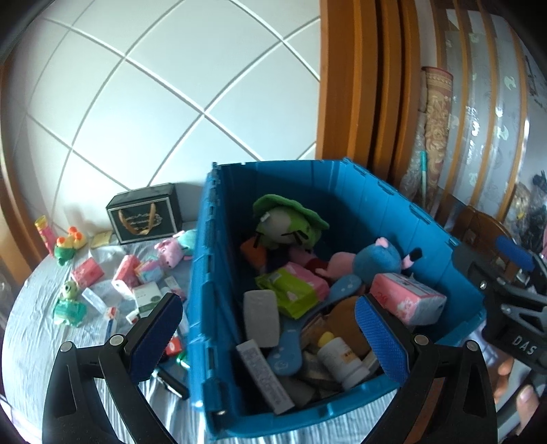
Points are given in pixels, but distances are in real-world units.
need distance point (371,194) to point (301,234)
20.2 cm
What's the spatial distance between point (228,390) and point (246,122)?
78.5 cm
Between point (103,323) and point (192,330), what's the distance?
50.4 cm
Report the depth value at point (246,122).
70.2 cm
What's the z-distance of point (301,234) from the camera?
46.5 cm
How far is point (192,330) from me, looking through this camera?
15.7 cm
